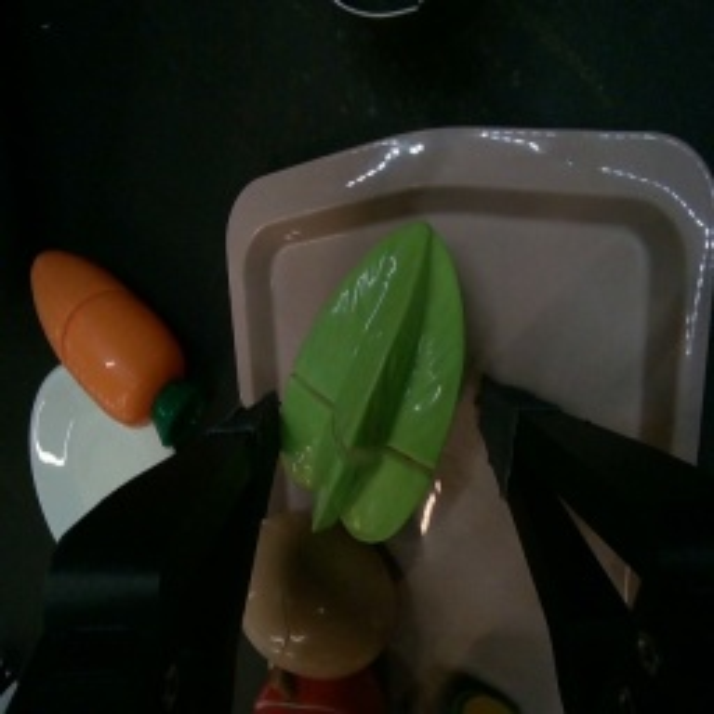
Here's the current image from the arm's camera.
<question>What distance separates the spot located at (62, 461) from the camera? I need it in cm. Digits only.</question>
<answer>21.8</answer>
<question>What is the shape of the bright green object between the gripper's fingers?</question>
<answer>It is long and leaf-shaped, with a raised ridge and a tapered end.</answer>
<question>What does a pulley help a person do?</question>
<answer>A pulley helps a person lift or move a load by changing the direction of a pulling force or reducing the force needed.</answer>
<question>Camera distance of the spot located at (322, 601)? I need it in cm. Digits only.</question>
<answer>14.8</answer>
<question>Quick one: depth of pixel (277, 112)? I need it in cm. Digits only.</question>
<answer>14.8</answer>
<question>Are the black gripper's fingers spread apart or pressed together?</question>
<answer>They are spread apart, with a gap between them.</answer>
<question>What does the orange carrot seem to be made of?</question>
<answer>It seems to be made of smooth, shiny plastic.</answer>
